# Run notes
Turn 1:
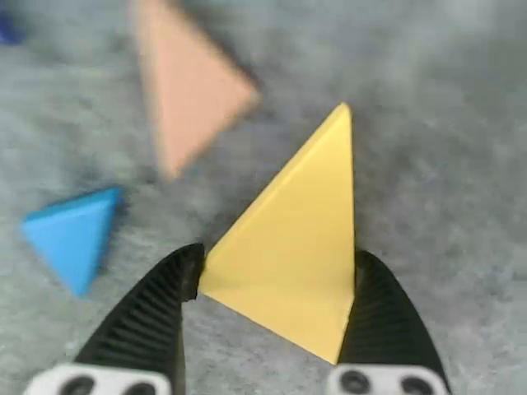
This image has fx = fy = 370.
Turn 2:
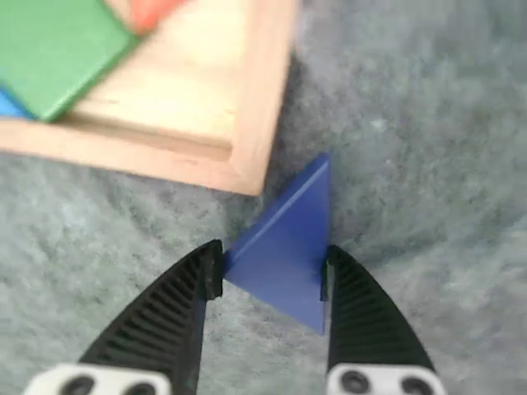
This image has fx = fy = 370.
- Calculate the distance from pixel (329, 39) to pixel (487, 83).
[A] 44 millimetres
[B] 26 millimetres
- A
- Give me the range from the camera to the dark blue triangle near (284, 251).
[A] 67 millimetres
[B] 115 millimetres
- B
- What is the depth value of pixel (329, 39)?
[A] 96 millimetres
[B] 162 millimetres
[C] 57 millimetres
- A
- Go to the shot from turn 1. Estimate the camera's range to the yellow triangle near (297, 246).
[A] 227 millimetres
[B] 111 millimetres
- B
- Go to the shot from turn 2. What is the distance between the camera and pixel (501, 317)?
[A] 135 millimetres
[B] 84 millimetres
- A
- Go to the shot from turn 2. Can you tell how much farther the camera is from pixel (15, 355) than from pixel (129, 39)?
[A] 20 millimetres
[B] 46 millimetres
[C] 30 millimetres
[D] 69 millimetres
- D
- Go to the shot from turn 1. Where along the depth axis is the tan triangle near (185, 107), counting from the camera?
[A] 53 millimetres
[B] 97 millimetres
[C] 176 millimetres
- B
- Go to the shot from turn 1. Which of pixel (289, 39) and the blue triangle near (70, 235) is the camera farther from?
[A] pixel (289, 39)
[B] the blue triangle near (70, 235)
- B
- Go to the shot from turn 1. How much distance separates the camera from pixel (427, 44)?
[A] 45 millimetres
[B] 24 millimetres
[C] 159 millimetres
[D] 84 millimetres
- D
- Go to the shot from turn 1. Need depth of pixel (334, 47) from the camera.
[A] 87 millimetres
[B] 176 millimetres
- A
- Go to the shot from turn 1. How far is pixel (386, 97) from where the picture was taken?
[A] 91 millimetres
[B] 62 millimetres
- A
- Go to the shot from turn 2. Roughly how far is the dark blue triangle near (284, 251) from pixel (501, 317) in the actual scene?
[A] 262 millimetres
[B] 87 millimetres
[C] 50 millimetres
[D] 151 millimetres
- B
